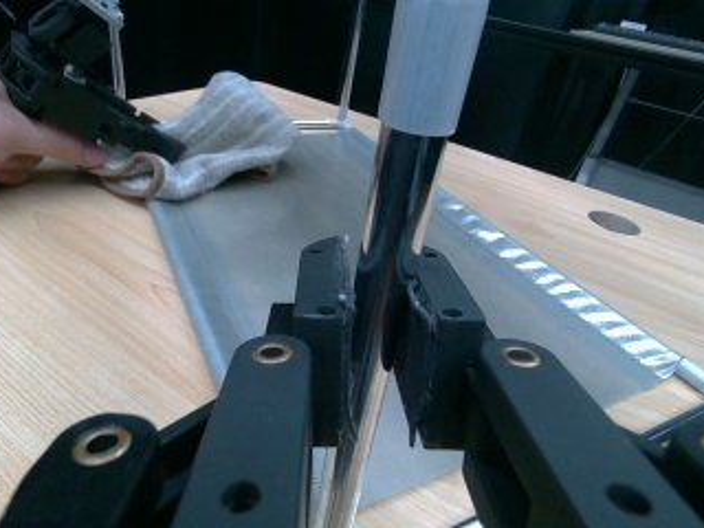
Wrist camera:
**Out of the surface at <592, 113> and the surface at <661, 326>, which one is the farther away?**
surface at <592, 113>

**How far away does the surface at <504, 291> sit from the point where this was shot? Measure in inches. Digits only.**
13.6

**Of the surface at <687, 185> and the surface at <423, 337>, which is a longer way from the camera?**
surface at <687, 185>

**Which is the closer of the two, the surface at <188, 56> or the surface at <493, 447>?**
surface at <493, 447>

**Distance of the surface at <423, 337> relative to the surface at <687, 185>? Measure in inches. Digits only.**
76.6

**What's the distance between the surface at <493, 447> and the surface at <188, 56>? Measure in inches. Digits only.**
59.8

